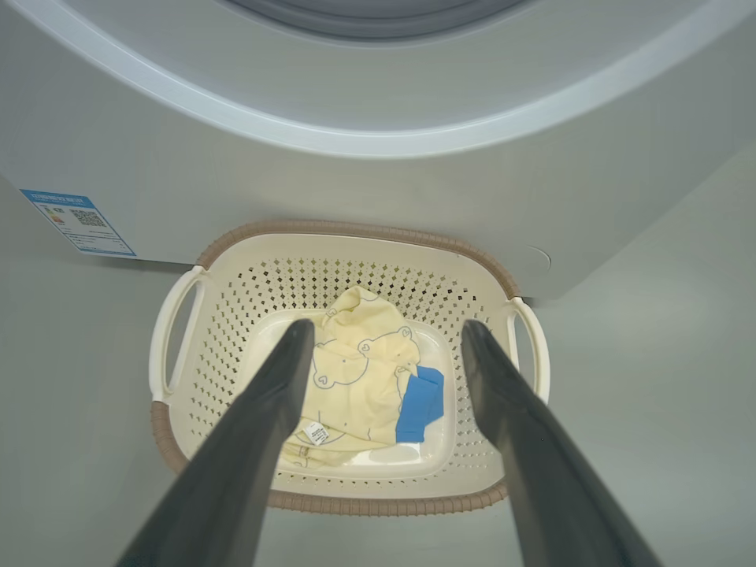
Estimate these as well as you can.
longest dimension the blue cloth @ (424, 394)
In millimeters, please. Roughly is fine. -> 76mm
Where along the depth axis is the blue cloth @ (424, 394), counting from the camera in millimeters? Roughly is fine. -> 400mm
